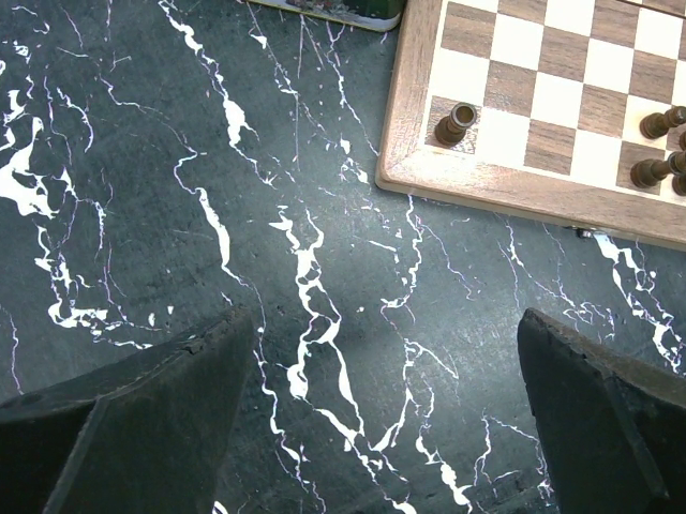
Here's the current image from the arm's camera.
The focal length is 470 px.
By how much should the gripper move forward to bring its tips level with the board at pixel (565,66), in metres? 0.191 m more.
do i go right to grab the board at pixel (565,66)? yep
